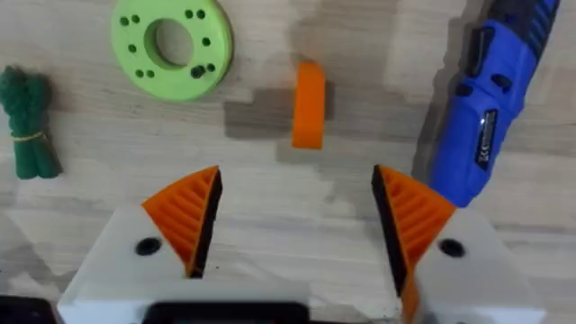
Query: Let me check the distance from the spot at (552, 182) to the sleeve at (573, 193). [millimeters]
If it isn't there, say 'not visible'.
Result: not visible
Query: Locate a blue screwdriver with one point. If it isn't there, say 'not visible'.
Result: (490, 108)
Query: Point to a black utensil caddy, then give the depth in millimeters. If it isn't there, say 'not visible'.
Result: not visible
